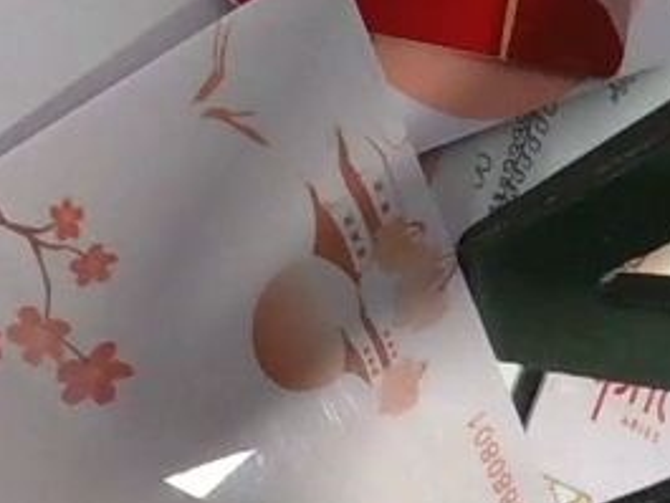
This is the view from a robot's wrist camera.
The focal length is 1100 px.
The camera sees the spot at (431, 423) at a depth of 0.119 meters.
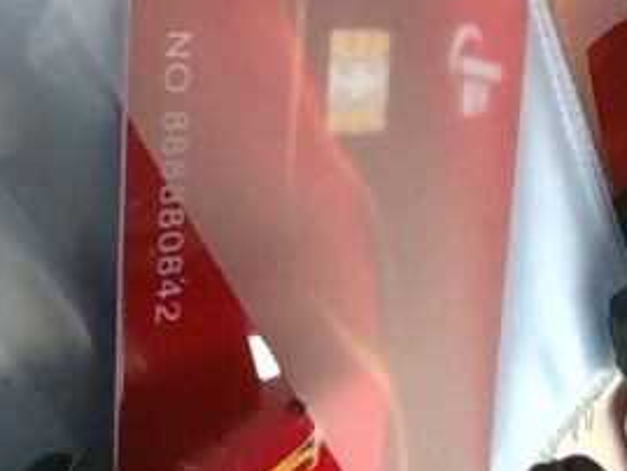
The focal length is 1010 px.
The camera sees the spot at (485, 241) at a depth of 0.123 meters.
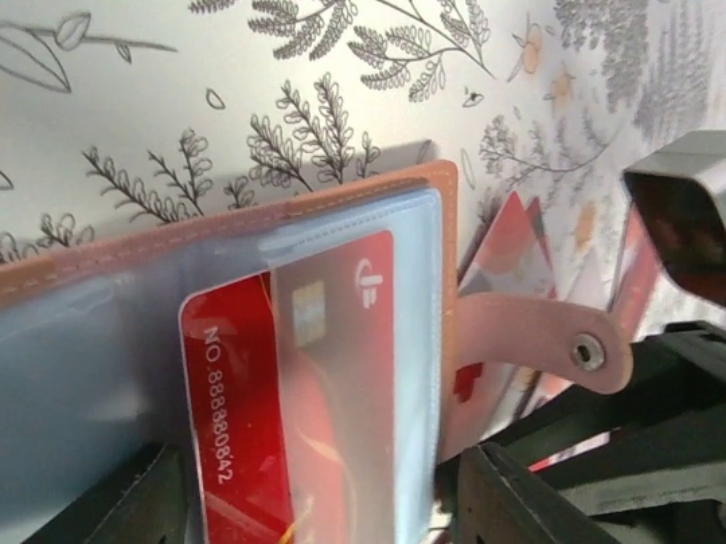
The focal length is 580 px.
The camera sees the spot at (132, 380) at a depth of 0.088 meters.
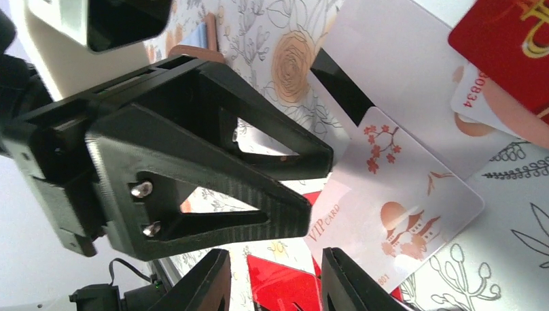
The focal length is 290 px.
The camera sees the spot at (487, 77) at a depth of 0.083 meters.
